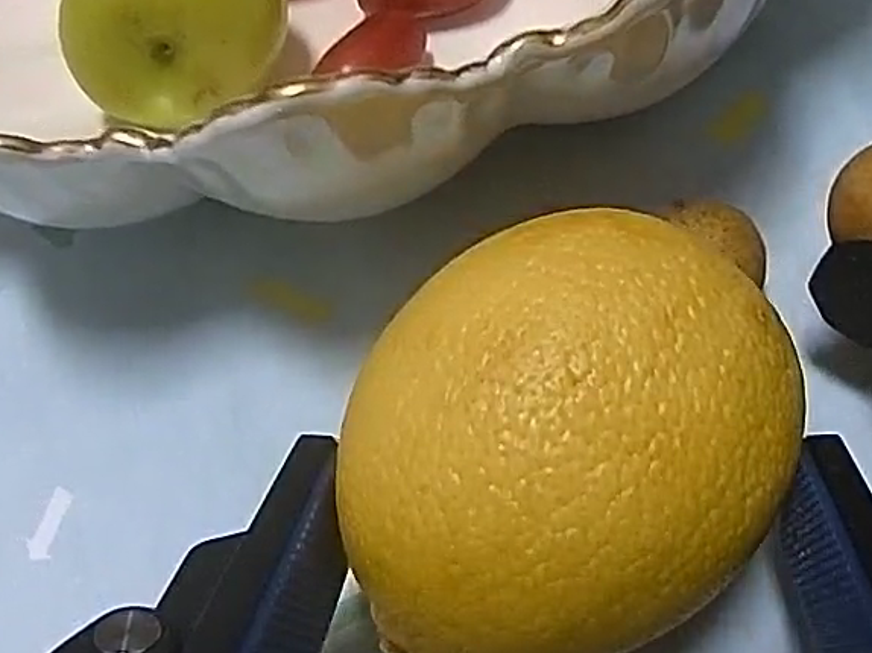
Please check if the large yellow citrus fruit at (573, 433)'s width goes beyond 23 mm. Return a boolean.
true
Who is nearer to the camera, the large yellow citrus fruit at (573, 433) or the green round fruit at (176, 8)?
large yellow citrus fruit
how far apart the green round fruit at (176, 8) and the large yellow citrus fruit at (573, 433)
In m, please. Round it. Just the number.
0.12
